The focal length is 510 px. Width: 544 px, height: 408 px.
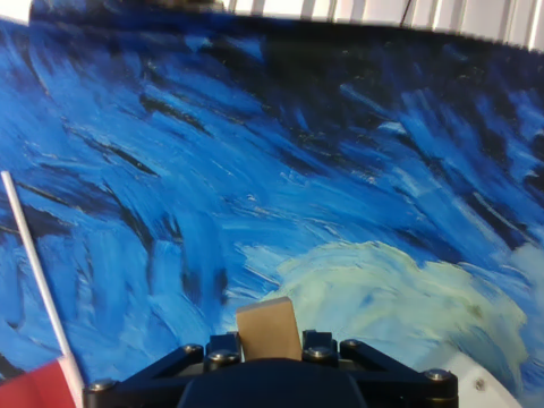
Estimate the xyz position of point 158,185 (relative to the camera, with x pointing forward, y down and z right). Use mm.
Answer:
(404, -15, -90)

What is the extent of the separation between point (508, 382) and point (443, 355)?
0.074 meters

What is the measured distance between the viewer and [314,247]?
1.314 feet

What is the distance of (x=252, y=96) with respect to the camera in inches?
16.02

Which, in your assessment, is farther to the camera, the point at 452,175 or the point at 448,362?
the point at 452,175

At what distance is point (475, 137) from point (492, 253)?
0.302ft

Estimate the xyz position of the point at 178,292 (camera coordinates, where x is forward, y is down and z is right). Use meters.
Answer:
(0.400, 0.069, -0.073)

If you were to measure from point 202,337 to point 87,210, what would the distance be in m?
0.133

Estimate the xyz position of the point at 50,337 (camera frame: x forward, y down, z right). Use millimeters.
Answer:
(400, 102, -170)

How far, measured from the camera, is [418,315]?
1.307 feet

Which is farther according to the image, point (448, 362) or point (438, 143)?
point (438, 143)

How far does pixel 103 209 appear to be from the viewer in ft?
1.325

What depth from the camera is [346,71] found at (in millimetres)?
407

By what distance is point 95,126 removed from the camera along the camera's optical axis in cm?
40.7

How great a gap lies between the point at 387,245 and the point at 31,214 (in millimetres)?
279

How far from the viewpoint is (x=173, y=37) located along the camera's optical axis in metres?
0.409

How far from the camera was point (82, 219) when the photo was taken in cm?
40.4

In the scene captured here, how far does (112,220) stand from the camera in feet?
1.323

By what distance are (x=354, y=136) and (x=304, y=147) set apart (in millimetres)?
41

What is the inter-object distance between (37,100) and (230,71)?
0.153 m
